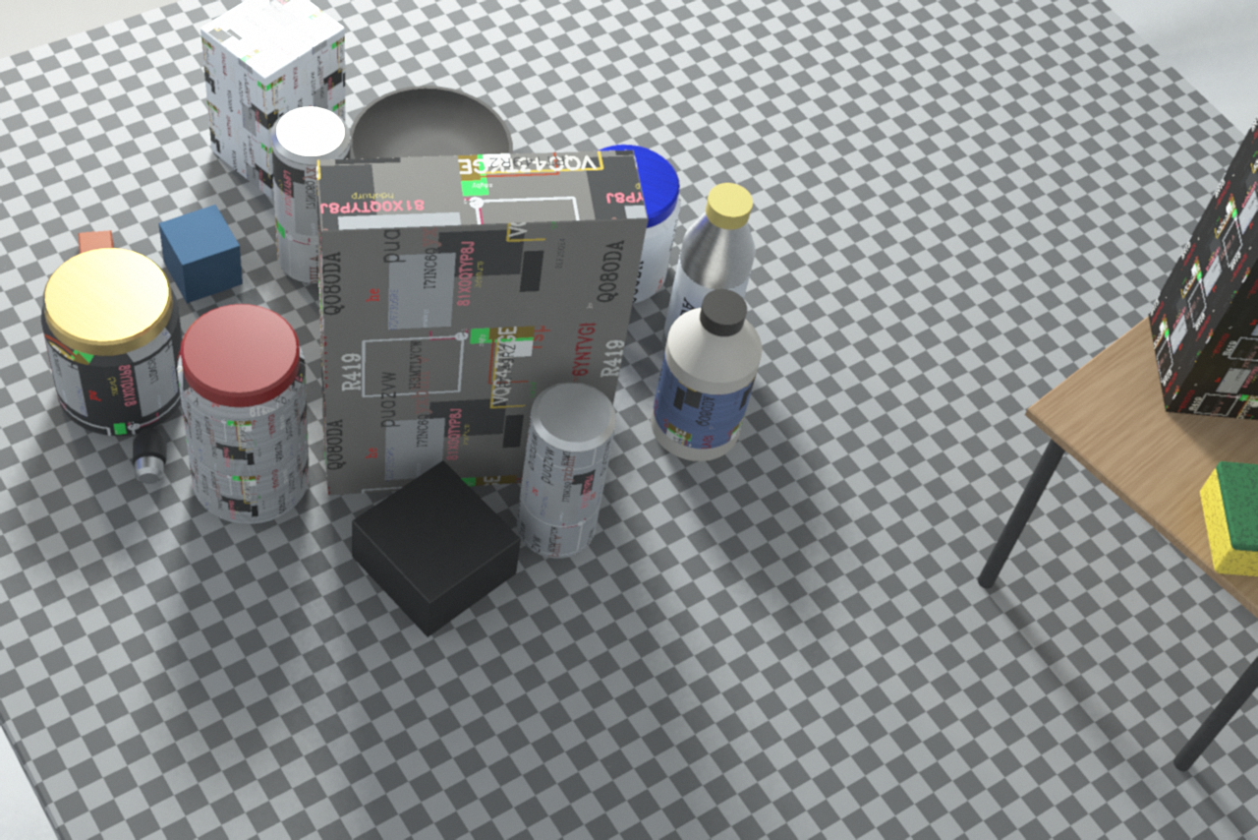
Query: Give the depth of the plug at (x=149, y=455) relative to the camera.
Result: Its depth is about 124.1 centimeters.
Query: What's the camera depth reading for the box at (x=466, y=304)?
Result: 111.5 centimeters from the camera.
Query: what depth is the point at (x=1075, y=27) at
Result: 162.7 centimeters.
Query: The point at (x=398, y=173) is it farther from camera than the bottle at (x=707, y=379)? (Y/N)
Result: N
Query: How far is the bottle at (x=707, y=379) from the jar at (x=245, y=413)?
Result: It's about 30.3 centimeters.
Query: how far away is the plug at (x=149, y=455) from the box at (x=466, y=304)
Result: About 27.0 centimeters.
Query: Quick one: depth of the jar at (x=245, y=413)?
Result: It's 113.7 centimeters away.
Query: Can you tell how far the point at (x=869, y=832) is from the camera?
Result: About 116.4 centimeters.
